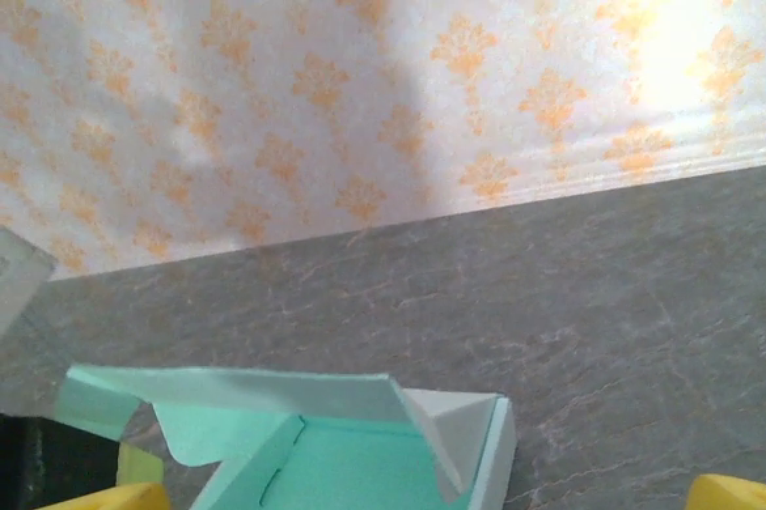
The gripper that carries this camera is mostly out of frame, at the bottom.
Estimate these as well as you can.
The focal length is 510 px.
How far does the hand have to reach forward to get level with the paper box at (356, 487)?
About 152 mm, forward only.

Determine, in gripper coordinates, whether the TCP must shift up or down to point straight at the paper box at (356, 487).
The gripper should go down.

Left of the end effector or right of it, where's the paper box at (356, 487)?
That's left.

